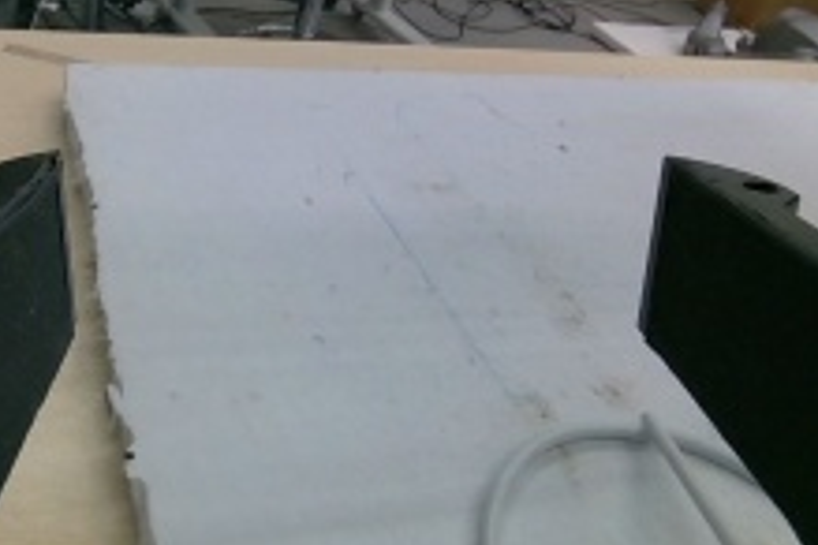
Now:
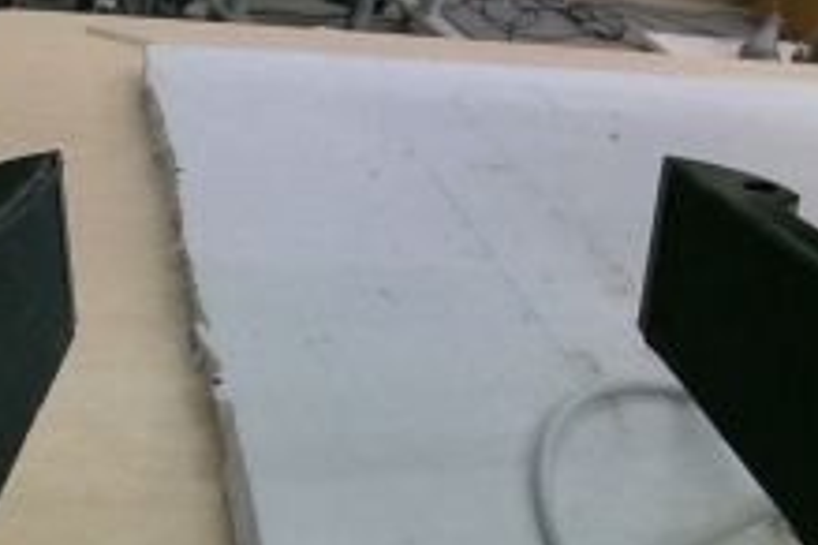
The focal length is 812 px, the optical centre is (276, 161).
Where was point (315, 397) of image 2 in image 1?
[240, 468]
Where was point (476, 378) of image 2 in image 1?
[417, 433]
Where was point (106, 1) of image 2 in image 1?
[48, 5]
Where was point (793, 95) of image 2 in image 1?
[740, 94]
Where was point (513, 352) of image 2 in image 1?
[458, 400]
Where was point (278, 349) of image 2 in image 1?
[200, 411]
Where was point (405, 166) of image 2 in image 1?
[343, 190]
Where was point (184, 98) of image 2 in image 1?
[106, 123]
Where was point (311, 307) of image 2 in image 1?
[238, 360]
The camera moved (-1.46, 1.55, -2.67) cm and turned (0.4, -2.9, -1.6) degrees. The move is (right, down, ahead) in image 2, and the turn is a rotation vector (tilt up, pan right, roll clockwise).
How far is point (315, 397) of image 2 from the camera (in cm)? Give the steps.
Same point in image 1: (240, 468)
Lens distortion: small
Without the rotation = (240, 468) rotated by (-0.4, 2.9, 1.6) degrees = (272, 474)
Shift in y = 474 - 397 = 77 px
Pixels from centre = 474 - 161 = 313 px
Depth = (focal length × move down - pixels from centre × move ahead) / shift = (812 × 1.55 - 313 × (-2.67)) / 77 = (1258.6 - (-835.71)) / 77 = 2094.31 / 77 = 27.2 cm
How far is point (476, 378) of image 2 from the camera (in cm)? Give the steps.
Same point in image 1: (417, 433)
Lens distortion: small
Without the rotation = (417, 433) rotated by (-0.4, 2.9, 1.6) degrees = (452, 447)
Shift in y = 447 - 378 = 69 px
Pixels from centre = 447 - 161 = 286 px
Depth = (focal length × move down - pixels from centre × move ahead) / shift = (812 × 1.55 - 286 × (-2.67)) / 69 = (1258.6 - (-763.62)) / 69 = 2022.22 / 69 = 29.3 cm
